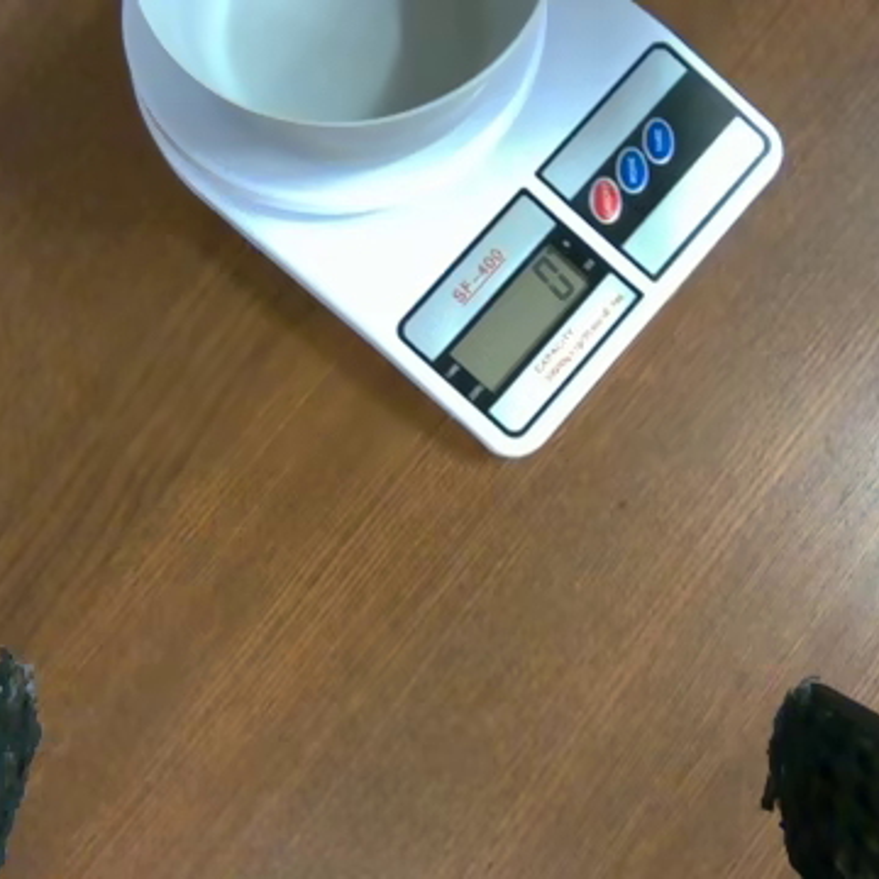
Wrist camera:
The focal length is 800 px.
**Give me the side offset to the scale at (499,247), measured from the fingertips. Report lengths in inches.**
1.1 in right

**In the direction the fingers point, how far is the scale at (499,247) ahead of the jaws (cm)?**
20.2 cm

